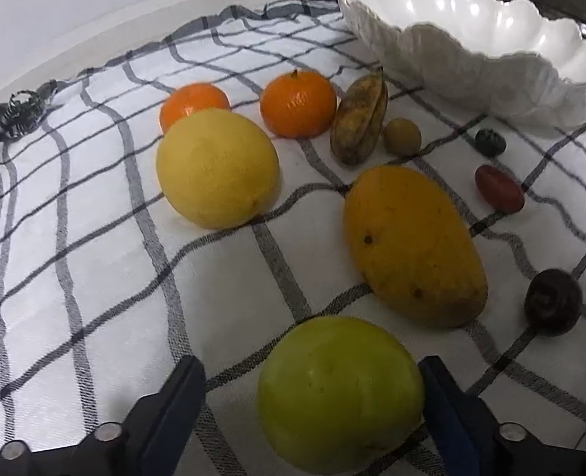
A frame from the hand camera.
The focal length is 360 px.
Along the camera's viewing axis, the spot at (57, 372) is 13.1 centimetres out.
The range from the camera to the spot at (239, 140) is 14.7 centimetres.
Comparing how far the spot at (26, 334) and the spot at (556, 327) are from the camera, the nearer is the spot at (556, 327).
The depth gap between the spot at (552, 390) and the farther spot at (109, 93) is 20.0 centimetres.
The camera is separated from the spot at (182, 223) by 18.1 centimetres.
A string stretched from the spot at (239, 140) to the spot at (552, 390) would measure 16.8 centimetres.
